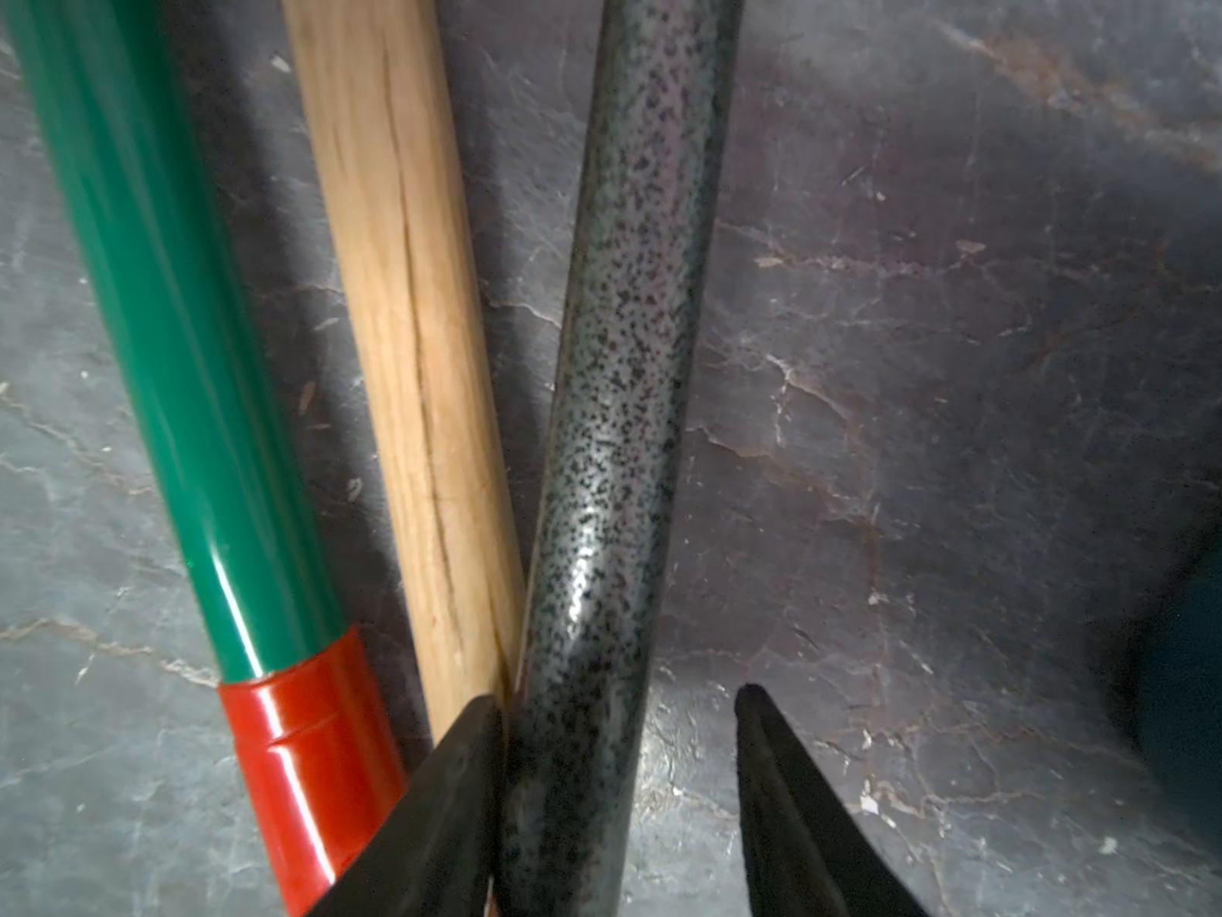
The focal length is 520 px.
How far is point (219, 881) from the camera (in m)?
0.121
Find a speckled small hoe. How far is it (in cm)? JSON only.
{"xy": [666, 46], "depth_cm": 7.5}
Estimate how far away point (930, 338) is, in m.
0.121
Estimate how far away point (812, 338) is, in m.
0.120
